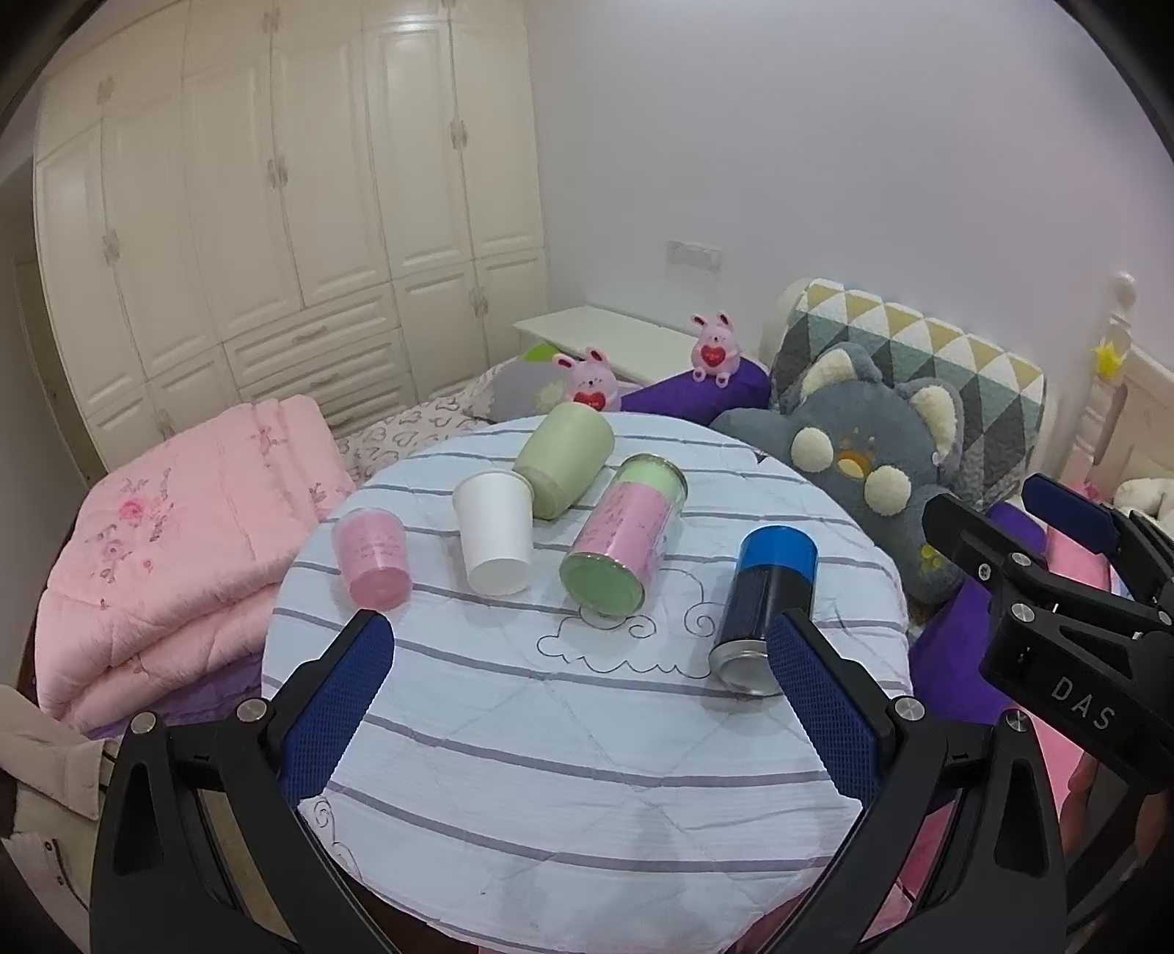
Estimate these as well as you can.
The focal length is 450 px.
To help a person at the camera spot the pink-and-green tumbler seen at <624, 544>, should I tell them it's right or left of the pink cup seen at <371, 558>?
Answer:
right
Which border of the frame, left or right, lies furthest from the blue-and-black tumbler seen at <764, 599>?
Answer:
left
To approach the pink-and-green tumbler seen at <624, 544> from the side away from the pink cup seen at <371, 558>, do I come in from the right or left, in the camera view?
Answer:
right
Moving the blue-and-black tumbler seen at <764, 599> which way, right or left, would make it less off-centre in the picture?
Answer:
left
